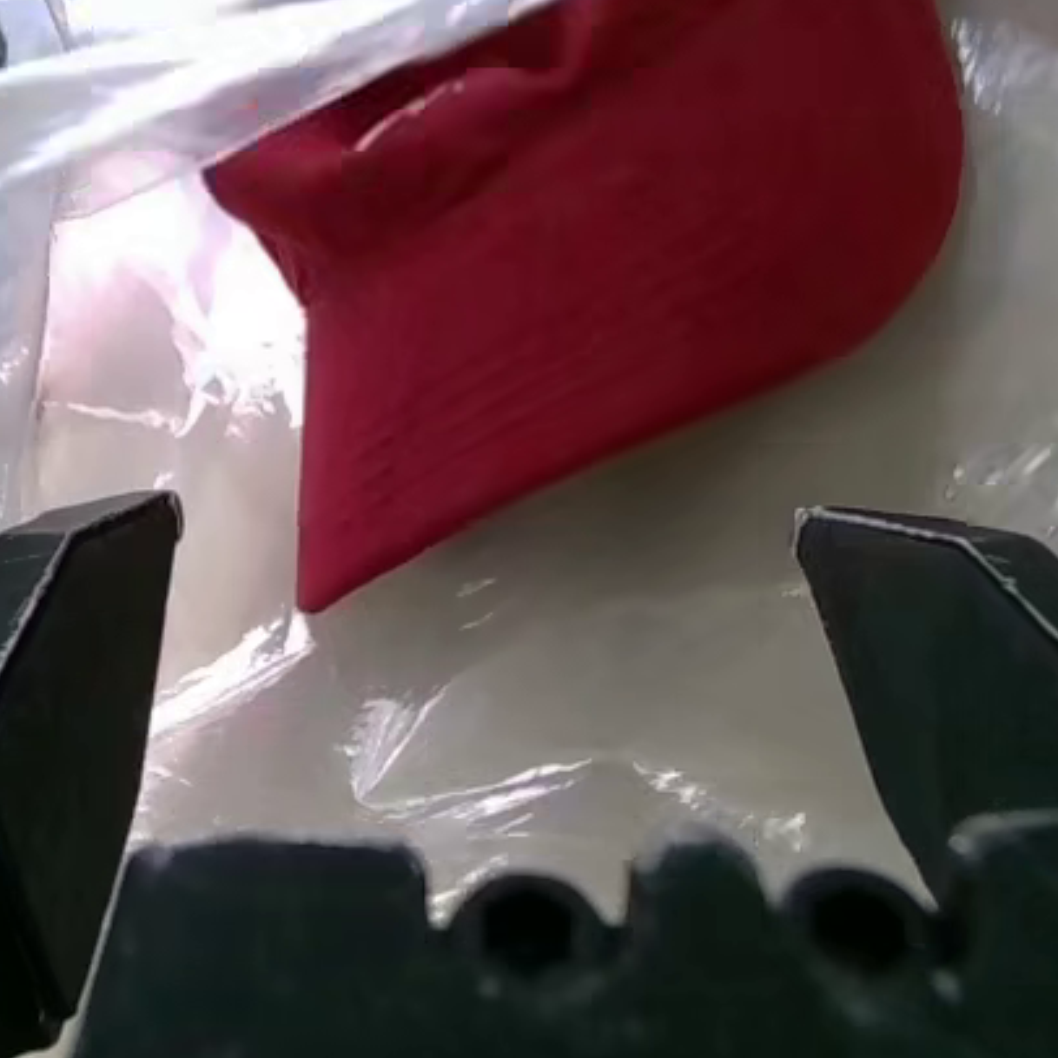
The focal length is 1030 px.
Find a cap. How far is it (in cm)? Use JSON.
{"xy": [634, 225], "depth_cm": 15.1}
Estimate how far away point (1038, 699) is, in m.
0.067
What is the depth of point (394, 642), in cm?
17.9
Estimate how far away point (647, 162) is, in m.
0.151
